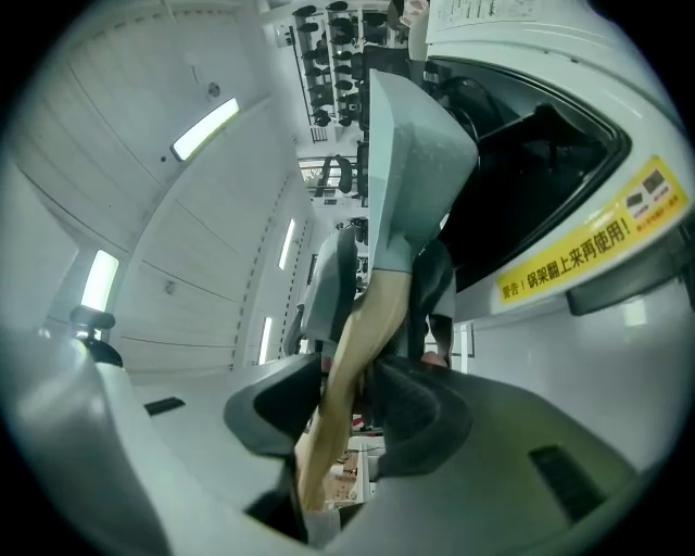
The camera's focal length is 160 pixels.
less depth (point <212, 274> vs point <275, 143>)	Point <212, 274>
measured depth of point <257, 225>	2.66m
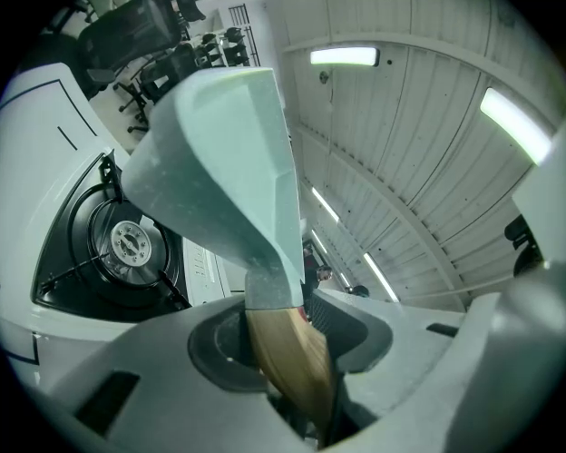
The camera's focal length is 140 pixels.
less depth (point <375, 233> vs point <335, 103>)	Point <335, 103>
measured depth of point <410, 192>	1.38m
